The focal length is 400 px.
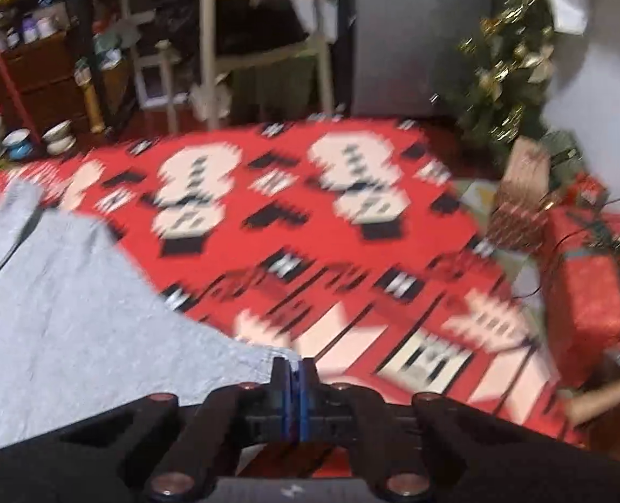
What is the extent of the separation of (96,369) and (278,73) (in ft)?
4.119

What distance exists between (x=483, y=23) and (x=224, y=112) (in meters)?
1.019

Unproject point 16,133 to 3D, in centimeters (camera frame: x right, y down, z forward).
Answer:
(-131.1, -55.5, 139.3)

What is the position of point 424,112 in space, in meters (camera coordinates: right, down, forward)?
(0.450, -0.542, 1.455)

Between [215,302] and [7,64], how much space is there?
177.0 centimetres

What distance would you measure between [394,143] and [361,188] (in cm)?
7.7

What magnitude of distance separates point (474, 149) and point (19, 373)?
1.426 m

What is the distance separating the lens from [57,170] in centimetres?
33.4

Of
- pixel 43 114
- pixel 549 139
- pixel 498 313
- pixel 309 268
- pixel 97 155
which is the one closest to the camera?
pixel 498 313

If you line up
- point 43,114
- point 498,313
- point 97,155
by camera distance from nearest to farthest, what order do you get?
point 498,313, point 97,155, point 43,114

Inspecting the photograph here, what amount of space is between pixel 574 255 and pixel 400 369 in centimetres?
66.8

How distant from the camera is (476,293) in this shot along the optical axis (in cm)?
21.1

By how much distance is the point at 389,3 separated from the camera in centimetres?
115.0

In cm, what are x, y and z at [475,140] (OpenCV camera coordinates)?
(52.5, -35.3, 116.3)

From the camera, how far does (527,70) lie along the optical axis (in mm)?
994

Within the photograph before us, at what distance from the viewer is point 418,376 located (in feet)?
0.581

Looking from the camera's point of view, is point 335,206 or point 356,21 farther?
point 356,21

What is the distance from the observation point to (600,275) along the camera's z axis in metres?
0.594

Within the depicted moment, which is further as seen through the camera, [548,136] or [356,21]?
[356,21]

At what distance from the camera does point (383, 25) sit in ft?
3.962

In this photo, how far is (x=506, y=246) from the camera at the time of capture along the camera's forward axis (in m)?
0.944

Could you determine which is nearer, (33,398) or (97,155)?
(33,398)

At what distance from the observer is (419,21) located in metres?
1.201
